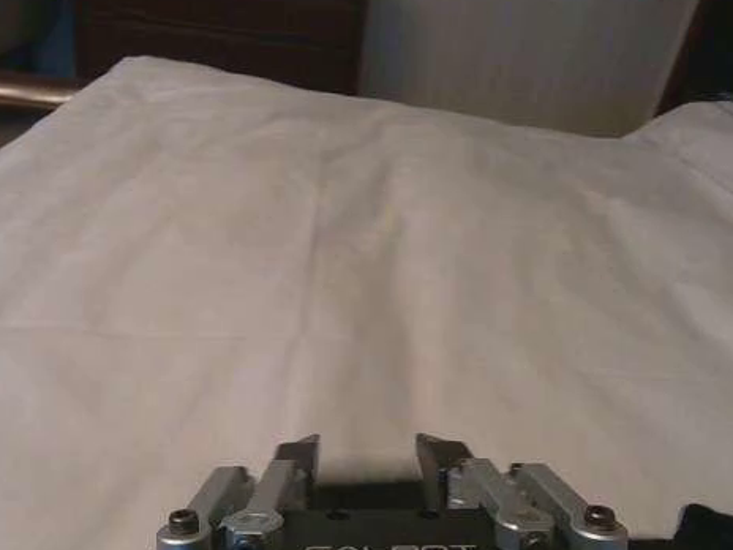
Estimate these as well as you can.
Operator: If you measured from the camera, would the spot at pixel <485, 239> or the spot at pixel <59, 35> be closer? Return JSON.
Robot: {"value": "spot at pixel <485, 239>"}
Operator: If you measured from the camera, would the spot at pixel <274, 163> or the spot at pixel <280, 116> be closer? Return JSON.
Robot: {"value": "spot at pixel <274, 163>"}
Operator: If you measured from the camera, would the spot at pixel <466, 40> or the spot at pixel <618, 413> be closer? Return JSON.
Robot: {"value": "spot at pixel <618, 413>"}
